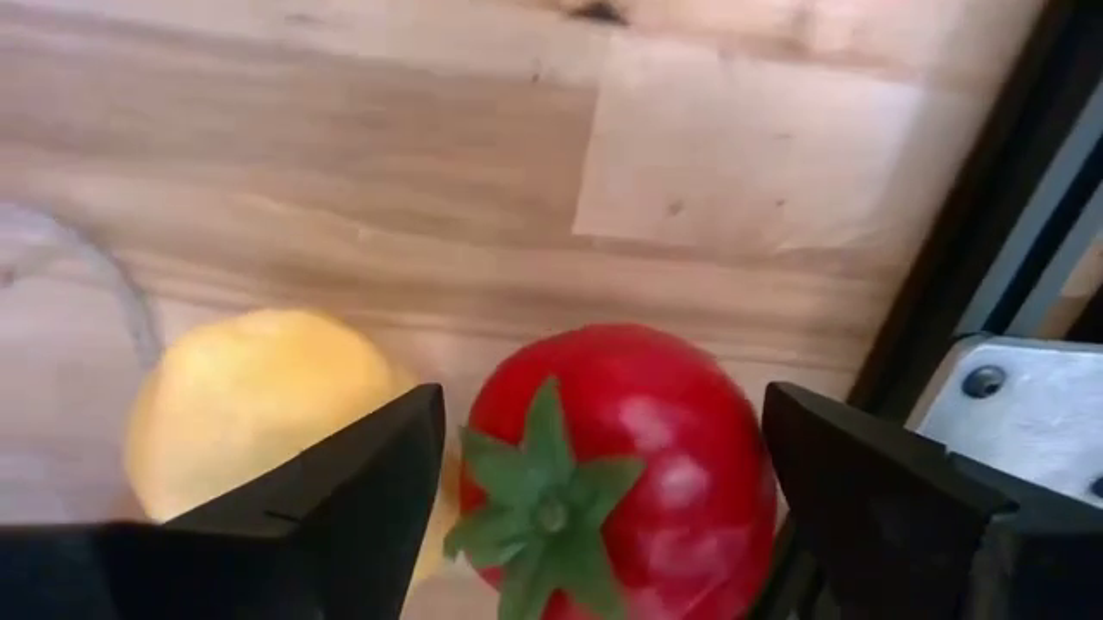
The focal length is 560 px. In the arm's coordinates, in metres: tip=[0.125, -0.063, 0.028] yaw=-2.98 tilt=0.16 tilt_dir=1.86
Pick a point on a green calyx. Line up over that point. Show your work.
Green calyx: at (621, 474)
Going straight down, the gripper lands at: (615, 407)
Offset right in the picture ≈ -0.001 m
Offset up in the picture ≈ 0.001 m
Picture right, in the arm's axes = (cos(yaw), sin(yaw)) = (cos(-2.98), sin(-2.98)) = (-0.987, -0.161)
Picture up, in the arm's axes = (-sin(yaw), cos(yaw)) = (0.161, -0.987)
Move = offset right × picture right + offset up × picture up = -0.001 × (-0.987, -0.161) + 0.001 × (0.161, -0.987) = (0.001, -0.001) m
New position = tip + move = (0.125, -0.063) + (0.001, -0.001) = (0.126, -0.064) m
Distance to move = √(0.001² + (-0.001)²) = 0.001 m
Lined up already (within 0.02 m)? 0.001 < 0.02, so yes
